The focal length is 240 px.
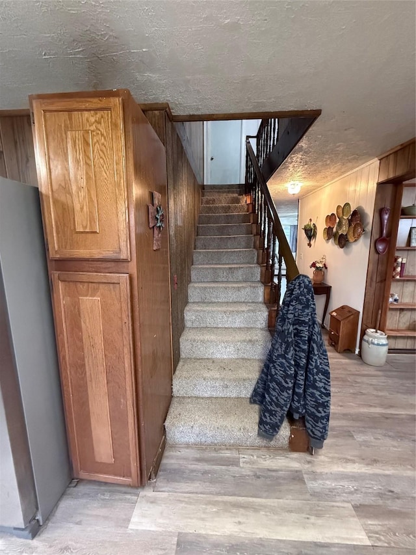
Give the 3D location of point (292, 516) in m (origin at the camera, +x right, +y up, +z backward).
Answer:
(0.44, -1.25, -1.24)

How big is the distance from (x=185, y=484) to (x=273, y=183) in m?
3.66

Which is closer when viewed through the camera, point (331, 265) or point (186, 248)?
point (186, 248)

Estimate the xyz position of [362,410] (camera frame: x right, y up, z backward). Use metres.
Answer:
(1.31, -1.13, -2.02)

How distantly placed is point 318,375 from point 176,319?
1.09 metres

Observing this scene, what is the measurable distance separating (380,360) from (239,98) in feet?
9.81

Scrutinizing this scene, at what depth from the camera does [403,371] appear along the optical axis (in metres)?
2.64

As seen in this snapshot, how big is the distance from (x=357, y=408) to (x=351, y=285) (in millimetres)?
1612

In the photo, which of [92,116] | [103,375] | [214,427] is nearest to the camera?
[92,116]

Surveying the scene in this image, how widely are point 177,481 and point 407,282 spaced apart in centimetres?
340

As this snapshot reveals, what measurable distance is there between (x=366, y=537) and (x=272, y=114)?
2.45 m

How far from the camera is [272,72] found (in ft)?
4.04

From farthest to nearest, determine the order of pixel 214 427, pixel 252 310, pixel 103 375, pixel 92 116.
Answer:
pixel 252 310 > pixel 214 427 > pixel 103 375 > pixel 92 116

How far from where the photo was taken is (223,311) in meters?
2.30

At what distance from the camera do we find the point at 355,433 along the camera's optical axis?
1.78 meters

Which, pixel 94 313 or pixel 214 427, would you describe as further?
pixel 214 427

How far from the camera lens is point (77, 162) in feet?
3.44

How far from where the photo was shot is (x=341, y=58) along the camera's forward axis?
44.7 inches

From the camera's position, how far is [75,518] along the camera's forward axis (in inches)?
48.3

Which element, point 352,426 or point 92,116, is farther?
point 352,426

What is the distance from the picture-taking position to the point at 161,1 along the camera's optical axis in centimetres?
85

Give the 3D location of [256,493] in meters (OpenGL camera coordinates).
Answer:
(0.27, -1.23, -1.35)

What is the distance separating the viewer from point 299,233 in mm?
5359
